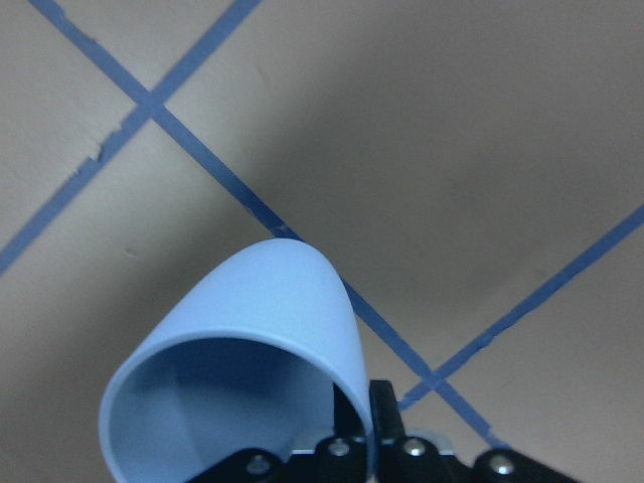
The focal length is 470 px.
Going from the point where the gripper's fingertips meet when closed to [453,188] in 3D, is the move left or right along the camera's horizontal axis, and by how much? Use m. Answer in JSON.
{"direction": "right", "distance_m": 0.059}

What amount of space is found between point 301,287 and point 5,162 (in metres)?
0.201

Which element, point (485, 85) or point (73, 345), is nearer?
point (485, 85)

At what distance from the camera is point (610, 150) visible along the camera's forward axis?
0.842ft

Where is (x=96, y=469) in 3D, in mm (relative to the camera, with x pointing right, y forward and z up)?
(-154, 310, -153)

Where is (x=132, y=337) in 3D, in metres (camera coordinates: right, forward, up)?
(-0.119, 0.284, -0.059)

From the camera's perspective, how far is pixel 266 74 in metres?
0.244

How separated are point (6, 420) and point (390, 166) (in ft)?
0.959

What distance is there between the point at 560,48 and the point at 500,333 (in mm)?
164

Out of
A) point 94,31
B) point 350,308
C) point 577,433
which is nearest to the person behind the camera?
point 350,308

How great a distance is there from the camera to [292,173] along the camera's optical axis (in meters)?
0.258

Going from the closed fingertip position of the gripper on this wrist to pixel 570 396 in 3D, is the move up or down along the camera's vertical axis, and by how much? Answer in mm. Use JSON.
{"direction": "down", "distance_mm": 42}

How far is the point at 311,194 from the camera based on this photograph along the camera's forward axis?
262 millimetres

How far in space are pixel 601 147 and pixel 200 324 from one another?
237 mm

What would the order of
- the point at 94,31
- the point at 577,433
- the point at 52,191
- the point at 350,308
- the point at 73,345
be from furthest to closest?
the point at 577,433 > the point at 73,345 > the point at 52,191 > the point at 94,31 > the point at 350,308

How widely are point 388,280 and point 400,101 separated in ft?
0.333

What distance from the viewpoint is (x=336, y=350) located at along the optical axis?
0.452 ft

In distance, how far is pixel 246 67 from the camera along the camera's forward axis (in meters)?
0.243

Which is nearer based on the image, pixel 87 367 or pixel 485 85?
pixel 485 85

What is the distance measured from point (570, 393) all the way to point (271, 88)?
263 mm

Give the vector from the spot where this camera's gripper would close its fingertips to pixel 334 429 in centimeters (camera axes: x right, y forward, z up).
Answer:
(-1.0, -3.1, 0.6)

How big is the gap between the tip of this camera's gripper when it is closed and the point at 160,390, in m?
0.071

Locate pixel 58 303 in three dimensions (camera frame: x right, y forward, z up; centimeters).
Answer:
(-16.0, 27.8, -3.7)

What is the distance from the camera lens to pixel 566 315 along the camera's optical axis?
0.283 meters

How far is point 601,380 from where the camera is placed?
0.296 meters

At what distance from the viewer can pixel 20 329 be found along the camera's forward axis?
0.282m
